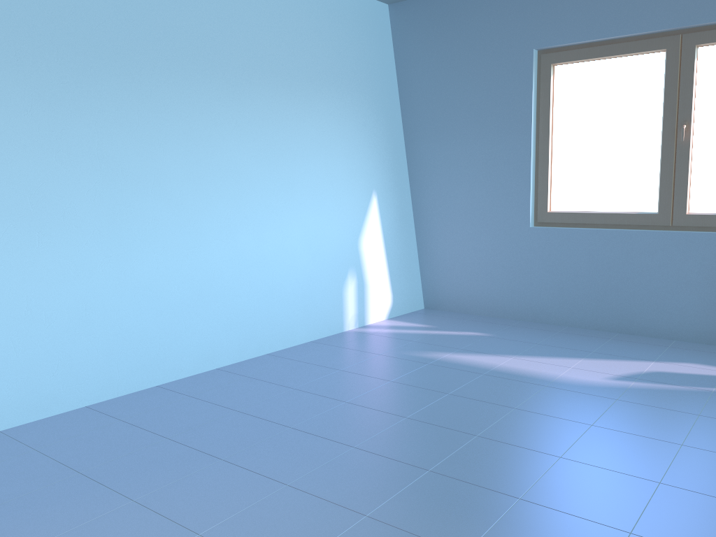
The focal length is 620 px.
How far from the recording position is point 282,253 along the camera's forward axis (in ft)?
13.0

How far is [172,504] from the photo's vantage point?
6.86 feet

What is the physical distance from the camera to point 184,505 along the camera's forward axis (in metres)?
2.09

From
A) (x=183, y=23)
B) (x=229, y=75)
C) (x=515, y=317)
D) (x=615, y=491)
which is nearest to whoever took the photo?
(x=615, y=491)

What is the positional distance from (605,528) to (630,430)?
0.84 m

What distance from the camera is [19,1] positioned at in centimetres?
276

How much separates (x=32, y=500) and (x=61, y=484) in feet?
0.41

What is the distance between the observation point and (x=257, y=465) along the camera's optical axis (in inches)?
93.4

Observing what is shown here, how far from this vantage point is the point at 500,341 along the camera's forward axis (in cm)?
411

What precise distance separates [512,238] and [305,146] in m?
1.70

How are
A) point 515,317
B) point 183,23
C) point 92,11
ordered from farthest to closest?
point 515,317 > point 183,23 > point 92,11

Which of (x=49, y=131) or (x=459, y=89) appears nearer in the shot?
(x=49, y=131)

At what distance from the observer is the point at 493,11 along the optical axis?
4542 millimetres

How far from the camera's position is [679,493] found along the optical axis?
2106 mm

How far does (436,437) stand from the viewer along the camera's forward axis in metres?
2.60

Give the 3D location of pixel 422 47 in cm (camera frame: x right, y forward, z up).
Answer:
(51, 493, 176)

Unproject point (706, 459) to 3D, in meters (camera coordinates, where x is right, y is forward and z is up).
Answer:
(1.32, 2.35, -0.73)

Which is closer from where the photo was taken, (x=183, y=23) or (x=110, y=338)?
(x=110, y=338)

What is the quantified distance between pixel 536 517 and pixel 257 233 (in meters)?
2.39

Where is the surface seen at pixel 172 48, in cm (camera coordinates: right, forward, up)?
(-101, 339, 120)

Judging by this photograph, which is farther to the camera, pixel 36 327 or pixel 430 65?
pixel 430 65

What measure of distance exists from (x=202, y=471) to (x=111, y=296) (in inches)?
46.6

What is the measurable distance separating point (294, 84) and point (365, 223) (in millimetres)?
1134
